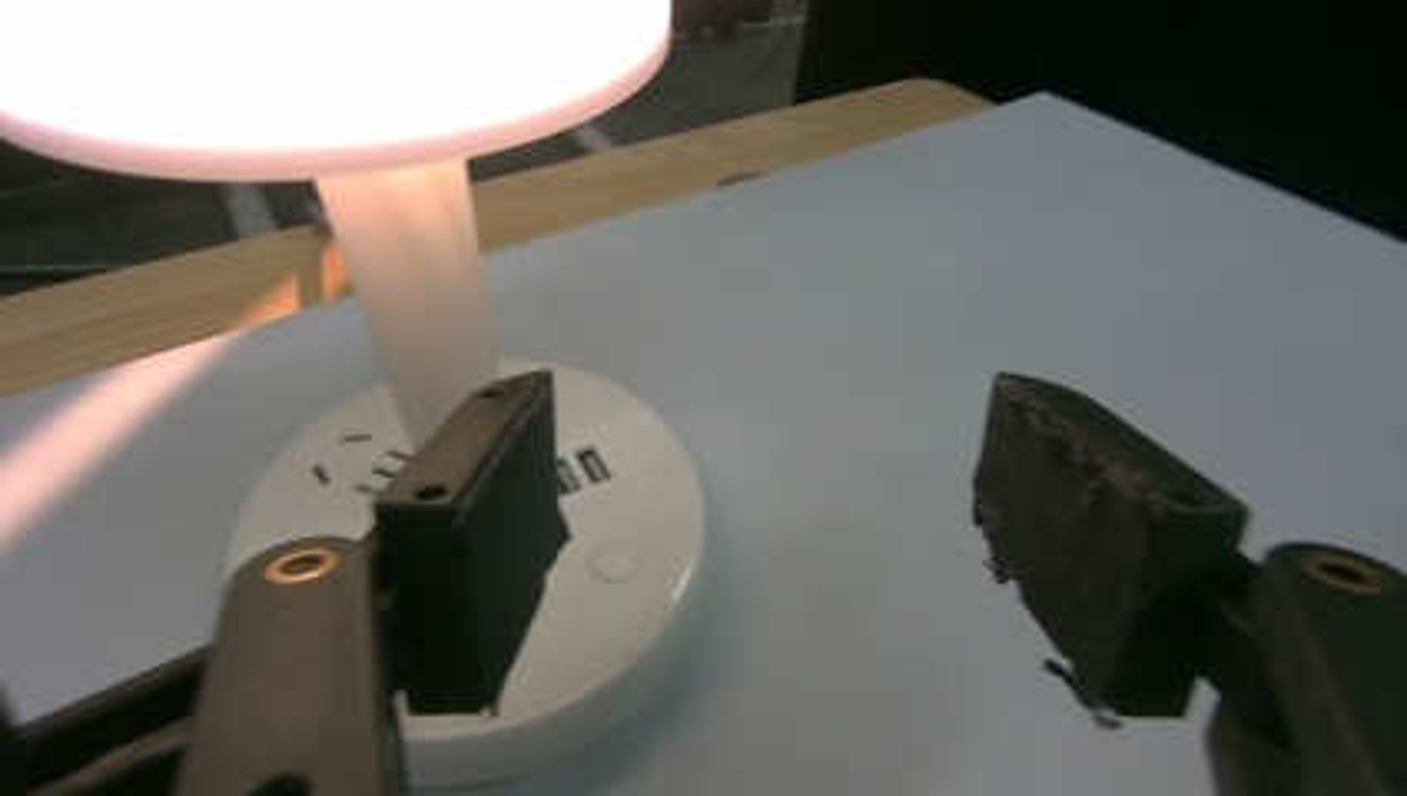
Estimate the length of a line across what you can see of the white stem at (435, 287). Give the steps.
Actual size ≈ 2.0 cm
Edge pixels: (370, 311), (479, 272)
Apparent size = √((479 − 370)² + (311 − 272)²) = 116 px
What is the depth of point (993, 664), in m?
0.194
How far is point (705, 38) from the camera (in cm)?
207.1
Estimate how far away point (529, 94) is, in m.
0.086
